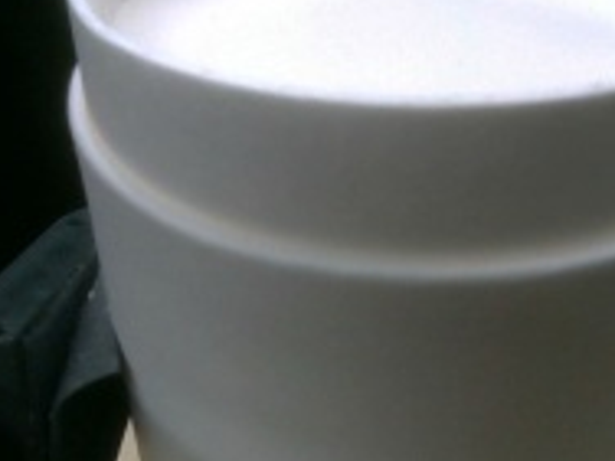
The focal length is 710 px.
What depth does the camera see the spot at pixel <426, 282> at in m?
0.046 m
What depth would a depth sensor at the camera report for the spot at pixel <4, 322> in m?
0.070 m
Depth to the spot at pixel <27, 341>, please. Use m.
0.068 m
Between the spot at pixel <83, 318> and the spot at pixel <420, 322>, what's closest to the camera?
The spot at pixel <420, 322>
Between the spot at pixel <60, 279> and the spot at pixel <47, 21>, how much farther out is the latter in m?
1.072 m
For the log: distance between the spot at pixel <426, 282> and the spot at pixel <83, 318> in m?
0.046 m
